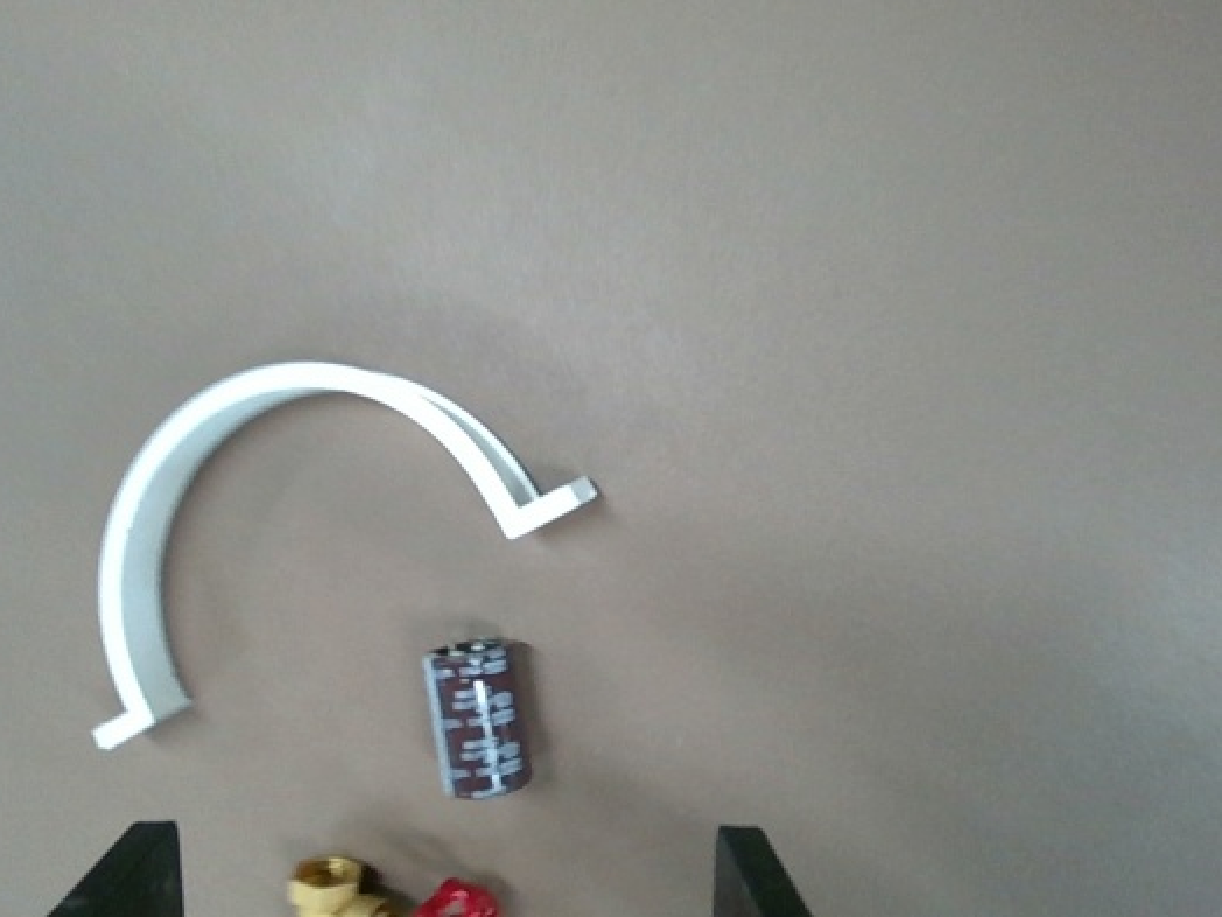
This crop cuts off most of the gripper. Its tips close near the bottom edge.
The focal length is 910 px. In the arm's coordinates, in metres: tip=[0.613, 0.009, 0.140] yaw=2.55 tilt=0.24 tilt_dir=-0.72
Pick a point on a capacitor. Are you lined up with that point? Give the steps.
Capacitor: at (476, 715)
Where the gripper would land: (577, 692)
Gap right in the image ≈ -0.028 m
Gap up in the image ≈ -0.002 m
Image right, in the arm's axes = (cos(yaw), sin(yaw)) = (cos(2.55), sin(2.55)) = (-0.830, 0.558)
Image up, in the arm's axes = (-sin(yaw), cos(yaw)) = (-0.558, -0.830)
Move = gap right · image right + gap up · image up = -0.028 · (-0.830, 0.558) + (-0.002) · (-0.558, -0.830) = (0.024, -0.014) m
Goal = tip + move = (0.613, 0.009) + (0.024, -0.014) = (0.637, -0.005) m
Distance to move = √(0.024² + (-0.014)²) = 0.028 m
Lined up (within 0.02 m)? 0.028 ≥ 0.02, so no
